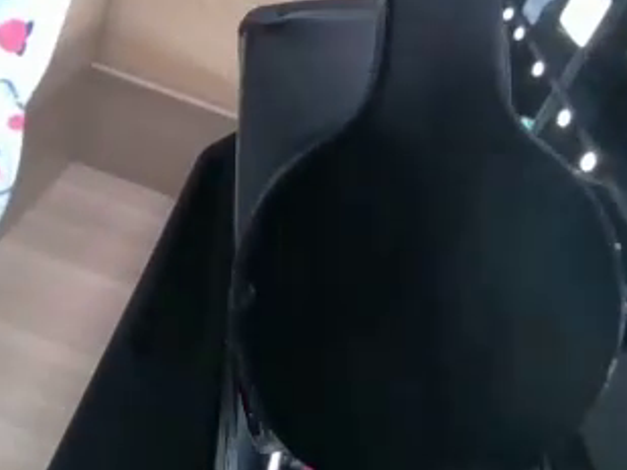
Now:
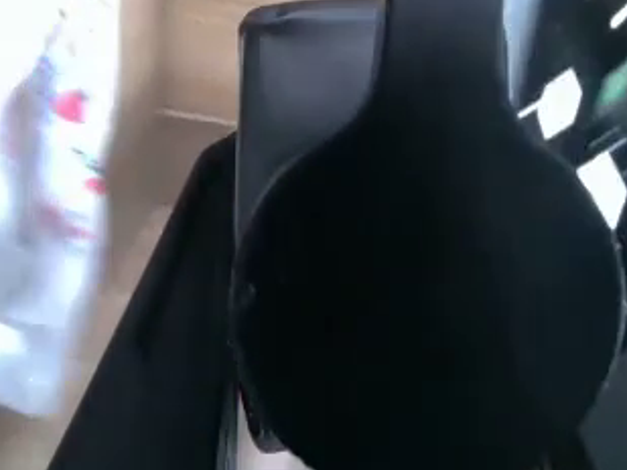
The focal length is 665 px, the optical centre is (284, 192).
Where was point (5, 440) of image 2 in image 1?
out of view
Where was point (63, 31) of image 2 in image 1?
out of view
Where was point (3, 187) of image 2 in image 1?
out of view
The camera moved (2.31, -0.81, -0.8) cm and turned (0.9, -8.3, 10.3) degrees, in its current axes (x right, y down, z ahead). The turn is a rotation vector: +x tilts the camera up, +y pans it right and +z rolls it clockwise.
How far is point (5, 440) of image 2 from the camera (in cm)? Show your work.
Same point in image 1: out of view, so can't triangulate
Depth by eye ~ 59.8 cm
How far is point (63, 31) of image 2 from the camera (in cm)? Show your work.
Same point in image 1: out of view, so can't triangulate
Depth by eye ~ 48.2 cm
